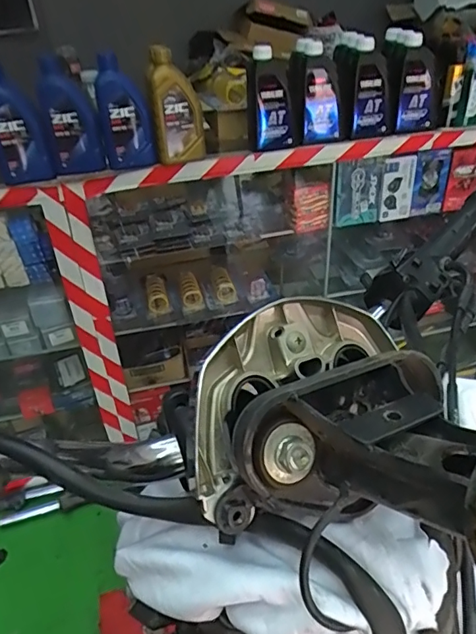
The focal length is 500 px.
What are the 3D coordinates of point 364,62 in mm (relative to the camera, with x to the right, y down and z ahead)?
(298, -601, 1181)

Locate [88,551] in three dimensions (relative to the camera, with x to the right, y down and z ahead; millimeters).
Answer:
(-426, 669, 1431)

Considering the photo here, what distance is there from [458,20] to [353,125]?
151.5 cm

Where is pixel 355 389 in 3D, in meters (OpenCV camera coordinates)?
(0.058, 0.036, 0.247)

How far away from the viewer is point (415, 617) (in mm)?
213

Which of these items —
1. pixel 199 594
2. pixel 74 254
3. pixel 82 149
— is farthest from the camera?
pixel 74 254

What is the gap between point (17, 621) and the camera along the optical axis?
1.314 meters

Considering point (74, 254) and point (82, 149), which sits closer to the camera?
point (82, 149)

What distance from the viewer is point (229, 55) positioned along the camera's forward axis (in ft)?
6.710

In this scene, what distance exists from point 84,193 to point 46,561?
3.347ft

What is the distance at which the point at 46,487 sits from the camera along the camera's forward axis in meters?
1.653

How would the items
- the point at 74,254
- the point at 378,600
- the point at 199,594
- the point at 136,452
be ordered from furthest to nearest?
the point at 74,254
the point at 136,452
the point at 199,594
the point at 378,600

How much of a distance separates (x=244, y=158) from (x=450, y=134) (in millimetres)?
555

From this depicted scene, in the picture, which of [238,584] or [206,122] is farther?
[206,122]

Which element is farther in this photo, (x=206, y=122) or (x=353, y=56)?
(x=206, y=122)

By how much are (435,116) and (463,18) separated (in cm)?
140.0

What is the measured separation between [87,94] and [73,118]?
67mm

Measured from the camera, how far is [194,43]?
7.226ft

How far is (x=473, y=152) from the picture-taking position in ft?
4.479

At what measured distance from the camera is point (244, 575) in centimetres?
22.3

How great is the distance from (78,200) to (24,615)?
3.579ft

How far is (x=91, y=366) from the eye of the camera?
1.461 m

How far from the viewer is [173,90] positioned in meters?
1.108
